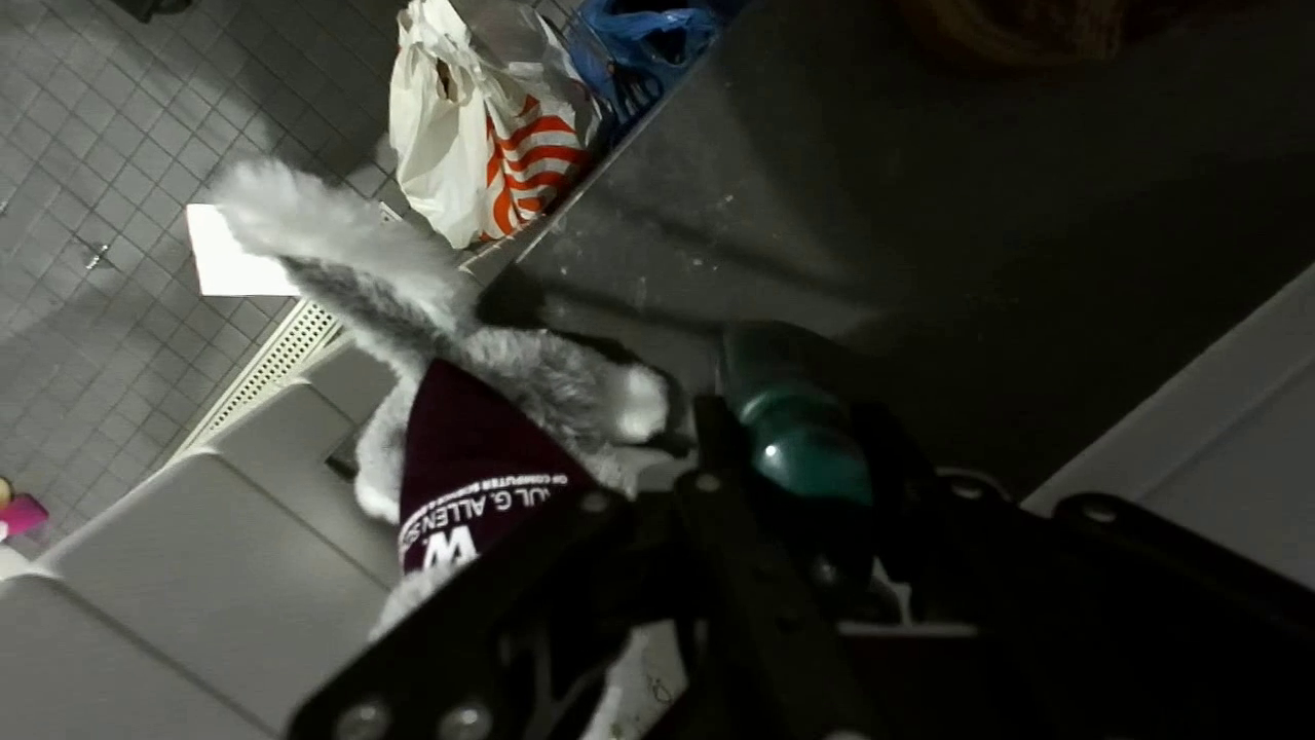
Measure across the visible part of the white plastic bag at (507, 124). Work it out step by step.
Real span ≈ 27.6 cm
Endpoints: (389, 124), (599, 124)
Span in the image = 599 - 389 = 210 px
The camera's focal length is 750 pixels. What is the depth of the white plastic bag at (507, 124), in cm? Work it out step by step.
Depth = focal length * real span / span in the image = 750 * 27.6 / 210 = 98.6 cm
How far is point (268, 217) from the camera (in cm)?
20.4
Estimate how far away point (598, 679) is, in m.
0.116
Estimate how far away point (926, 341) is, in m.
0.279
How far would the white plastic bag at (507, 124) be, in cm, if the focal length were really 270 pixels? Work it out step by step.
Depth = focal length * real span / span in the image = 270 * 27.6 / 210 = 35.5 cm
